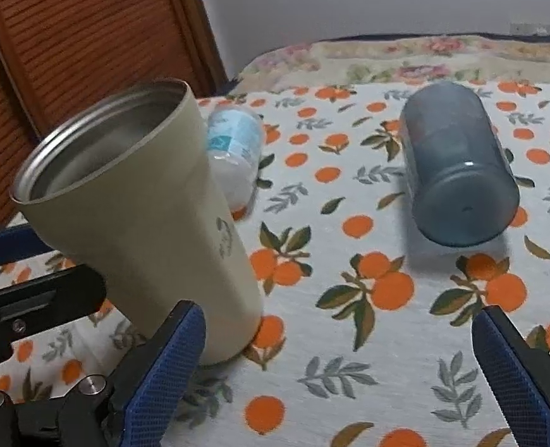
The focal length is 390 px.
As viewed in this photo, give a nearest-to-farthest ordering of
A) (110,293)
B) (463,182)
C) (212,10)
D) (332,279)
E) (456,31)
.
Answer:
(110,293), (463,182), (332,279), (456,31), (212,10)

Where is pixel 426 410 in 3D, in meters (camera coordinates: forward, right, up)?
(0.156, 0.067, -0.089)

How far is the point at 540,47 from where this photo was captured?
97.4cm

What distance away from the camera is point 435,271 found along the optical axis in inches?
8.35

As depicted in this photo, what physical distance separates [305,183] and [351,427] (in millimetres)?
196

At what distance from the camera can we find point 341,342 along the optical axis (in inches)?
7.82

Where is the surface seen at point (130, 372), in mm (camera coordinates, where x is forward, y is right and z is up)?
(84, -36, -35)

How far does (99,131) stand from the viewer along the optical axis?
187 mm

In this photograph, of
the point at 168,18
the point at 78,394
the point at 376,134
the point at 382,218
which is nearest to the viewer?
the point at 78,394

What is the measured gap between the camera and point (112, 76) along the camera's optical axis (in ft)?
3.351

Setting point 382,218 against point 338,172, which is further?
point 338,172

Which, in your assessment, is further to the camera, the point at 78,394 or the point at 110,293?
the point at 110,293

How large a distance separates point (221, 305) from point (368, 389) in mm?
82

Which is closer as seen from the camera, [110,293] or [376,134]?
[110,293]

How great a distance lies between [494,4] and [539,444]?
2.233m

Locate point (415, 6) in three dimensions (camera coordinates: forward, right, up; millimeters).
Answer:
(1780, 726, 1187)

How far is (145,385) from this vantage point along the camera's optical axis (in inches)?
3.16

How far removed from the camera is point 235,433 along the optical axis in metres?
0.177

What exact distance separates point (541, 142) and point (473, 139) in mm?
127

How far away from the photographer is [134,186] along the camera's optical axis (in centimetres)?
12.5

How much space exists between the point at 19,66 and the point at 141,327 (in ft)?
2.936

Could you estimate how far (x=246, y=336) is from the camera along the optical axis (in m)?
0.207

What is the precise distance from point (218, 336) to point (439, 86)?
21.2 centimetres
